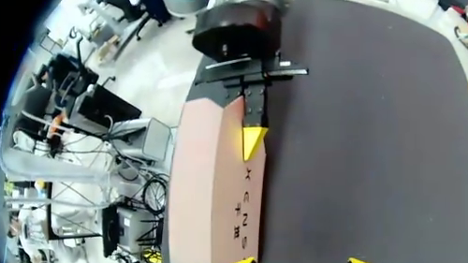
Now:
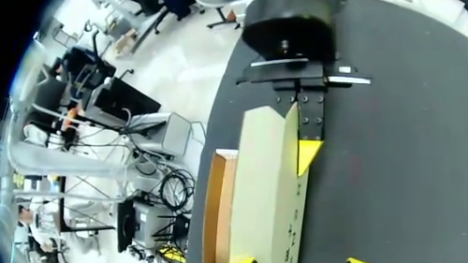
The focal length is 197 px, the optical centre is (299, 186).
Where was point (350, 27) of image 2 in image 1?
[312, 27]
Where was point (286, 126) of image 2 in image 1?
[225, 115]
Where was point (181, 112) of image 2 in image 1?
[160, 118]
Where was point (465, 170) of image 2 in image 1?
[429, 156]
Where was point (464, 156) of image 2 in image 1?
[428, 142]
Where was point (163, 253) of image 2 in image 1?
[147, 257]
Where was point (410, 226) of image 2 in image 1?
[371, 211]
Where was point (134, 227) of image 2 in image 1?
[118, 233]
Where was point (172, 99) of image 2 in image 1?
[152, 105]
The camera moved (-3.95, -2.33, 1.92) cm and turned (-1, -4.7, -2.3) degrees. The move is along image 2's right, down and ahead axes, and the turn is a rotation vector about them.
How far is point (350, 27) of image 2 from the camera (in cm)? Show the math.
Same point in image 1: (312, 27)
Lens distortion: too large to triangulate
Estimated depth ≈ 32.4 cm
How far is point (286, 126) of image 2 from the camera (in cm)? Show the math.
Same point in image 1: (225, 115)
Lens distortion: too large to triangulate
Estimated depth ≈ 14.1 cm
